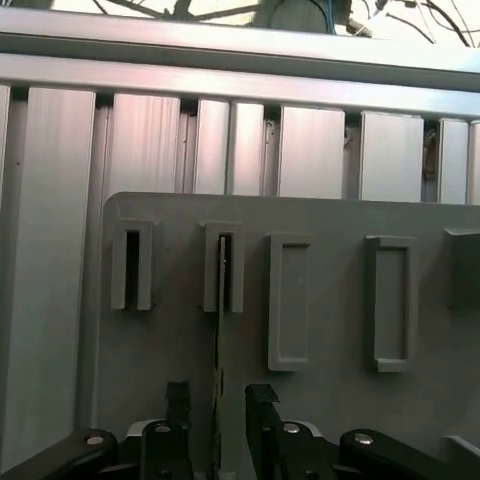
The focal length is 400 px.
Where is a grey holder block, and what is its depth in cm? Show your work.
Location: (390, 255)
Edges: (392, 237), (392, 372)
Size in the image = 372 - 237 = 135 px
Physical size ≈ 5.8 cm
Distance from the camera = focal length * physical size / size in the image = 400 * 5.8 / 135 = 17.2 cm
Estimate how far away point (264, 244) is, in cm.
17.4
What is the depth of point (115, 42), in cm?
18.5
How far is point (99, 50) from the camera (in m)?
0.186
